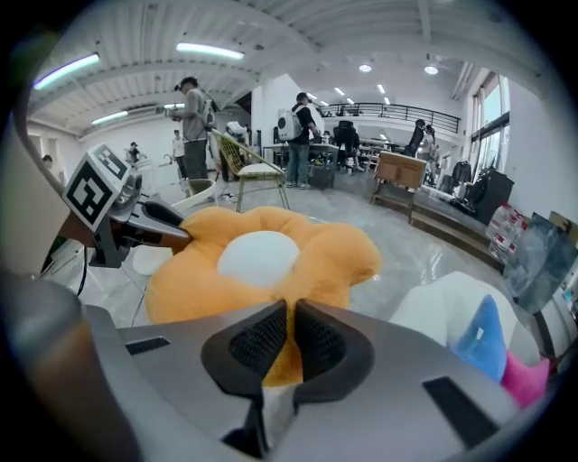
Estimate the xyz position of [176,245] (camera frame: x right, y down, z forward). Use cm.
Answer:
(-16.4, 2.1, 16.2)

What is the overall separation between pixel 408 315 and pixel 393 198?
2.267 metres

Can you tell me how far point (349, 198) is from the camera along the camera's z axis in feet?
6.856

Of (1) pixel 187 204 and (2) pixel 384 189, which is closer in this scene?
(1) pixel 187 204

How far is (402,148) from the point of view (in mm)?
1645

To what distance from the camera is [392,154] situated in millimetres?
1475

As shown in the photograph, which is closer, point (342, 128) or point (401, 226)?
point (401, 226)

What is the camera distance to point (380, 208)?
1815 millimetres

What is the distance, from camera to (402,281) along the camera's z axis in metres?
0.680

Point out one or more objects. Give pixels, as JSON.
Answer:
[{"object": "flower pillow", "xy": [262, 263]}, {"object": "blue star pillow", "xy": [483, 343]}, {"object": "beanbag cushion", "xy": [433, 310]}]

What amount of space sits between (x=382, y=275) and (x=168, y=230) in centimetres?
97.0

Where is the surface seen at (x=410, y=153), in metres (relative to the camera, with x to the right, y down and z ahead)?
(1.920, -1.252, 1.621)

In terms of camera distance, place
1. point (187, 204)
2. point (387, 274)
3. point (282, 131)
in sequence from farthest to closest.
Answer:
point (282, 131) > point (387, 274) > point (187, 204)

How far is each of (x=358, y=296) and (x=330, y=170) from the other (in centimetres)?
246.4

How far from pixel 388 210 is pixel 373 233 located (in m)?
0.952

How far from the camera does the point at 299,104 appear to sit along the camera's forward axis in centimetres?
174.0

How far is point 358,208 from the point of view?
5.680ft

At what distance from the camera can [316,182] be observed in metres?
2.680
